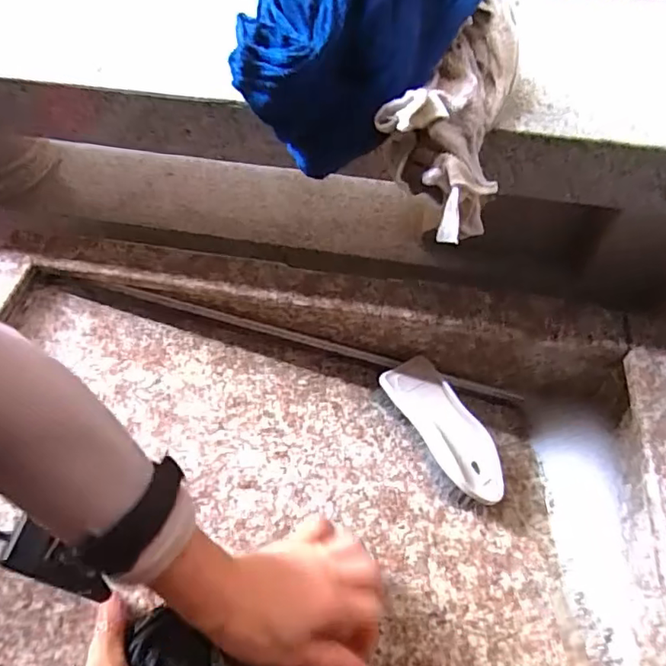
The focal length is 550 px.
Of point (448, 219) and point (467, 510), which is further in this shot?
point (467, 510)

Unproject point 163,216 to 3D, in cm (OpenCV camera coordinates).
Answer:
(-18.0, -12.5, 57.5)

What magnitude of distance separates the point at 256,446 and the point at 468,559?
0.651ft

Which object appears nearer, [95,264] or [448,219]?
[448,219]

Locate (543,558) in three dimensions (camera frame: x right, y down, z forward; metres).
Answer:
(0.178, 0.189, 0.492)

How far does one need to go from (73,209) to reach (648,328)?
561mm

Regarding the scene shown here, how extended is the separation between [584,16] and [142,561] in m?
0.53

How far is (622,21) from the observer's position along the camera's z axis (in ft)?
1.51

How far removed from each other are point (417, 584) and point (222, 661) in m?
0.16

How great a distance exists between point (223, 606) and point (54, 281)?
13.34 inches

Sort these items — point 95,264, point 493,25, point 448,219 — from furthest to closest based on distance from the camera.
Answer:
point 95,264 > point 493,25 > point 448,219

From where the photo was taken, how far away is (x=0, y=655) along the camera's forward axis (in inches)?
15.09

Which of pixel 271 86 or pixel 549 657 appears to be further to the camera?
pixel 549 657

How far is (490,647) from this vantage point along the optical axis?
0.45m

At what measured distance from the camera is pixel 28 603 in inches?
15.75

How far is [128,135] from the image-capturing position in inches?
16.11

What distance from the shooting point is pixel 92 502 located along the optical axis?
0.980 ft

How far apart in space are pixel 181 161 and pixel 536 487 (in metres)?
0.49

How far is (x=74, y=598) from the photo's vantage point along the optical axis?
1.336ft

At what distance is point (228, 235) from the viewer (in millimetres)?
549

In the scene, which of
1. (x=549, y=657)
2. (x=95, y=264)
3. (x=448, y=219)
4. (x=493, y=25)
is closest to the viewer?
(x=448, y=219)

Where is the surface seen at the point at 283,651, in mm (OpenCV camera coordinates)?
(-31, 193, 356)

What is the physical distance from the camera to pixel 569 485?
517 millimetres
